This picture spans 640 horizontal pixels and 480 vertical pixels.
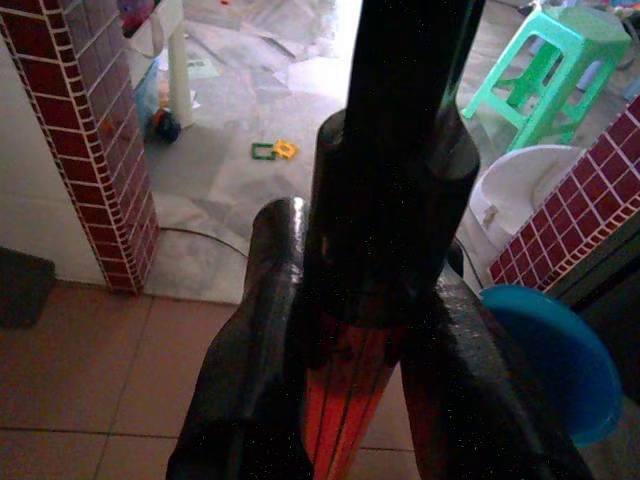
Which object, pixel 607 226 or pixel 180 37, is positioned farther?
pixel 180 37

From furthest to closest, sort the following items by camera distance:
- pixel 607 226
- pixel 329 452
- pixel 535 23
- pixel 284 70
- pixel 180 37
pixel 284 70
pixel 535 23
pixel 180 37
pixel 607 226
pixel 329 452

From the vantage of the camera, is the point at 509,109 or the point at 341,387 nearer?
the point at 341,387

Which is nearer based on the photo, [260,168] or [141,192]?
[141,192]

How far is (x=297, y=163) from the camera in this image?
4.144 ft

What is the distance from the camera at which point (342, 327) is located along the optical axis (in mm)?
73

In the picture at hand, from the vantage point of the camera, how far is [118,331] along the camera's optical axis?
0.838m

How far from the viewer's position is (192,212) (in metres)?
1.066

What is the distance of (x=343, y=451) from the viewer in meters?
0.111

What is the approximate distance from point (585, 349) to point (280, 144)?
38.32 inches

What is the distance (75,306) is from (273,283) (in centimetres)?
93.6

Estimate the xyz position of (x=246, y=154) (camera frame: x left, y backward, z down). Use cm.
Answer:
(23.0, -124.8, -25.8)

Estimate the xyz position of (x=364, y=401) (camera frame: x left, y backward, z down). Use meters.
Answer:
(-0.010, -0.094, 0.037)

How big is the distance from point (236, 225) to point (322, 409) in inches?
39.32

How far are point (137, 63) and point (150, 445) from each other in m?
0.720

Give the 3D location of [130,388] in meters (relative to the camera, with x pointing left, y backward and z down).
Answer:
(0.365, -0.778, 0.285)

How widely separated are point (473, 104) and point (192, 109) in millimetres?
1032

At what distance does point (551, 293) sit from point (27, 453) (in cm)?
105.7

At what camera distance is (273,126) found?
4.462 ft

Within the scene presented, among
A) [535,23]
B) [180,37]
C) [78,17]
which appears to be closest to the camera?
[78,17]

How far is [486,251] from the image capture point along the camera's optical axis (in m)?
1.162

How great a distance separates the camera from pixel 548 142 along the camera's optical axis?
152.6 centimetres

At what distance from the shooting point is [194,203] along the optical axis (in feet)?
3.567
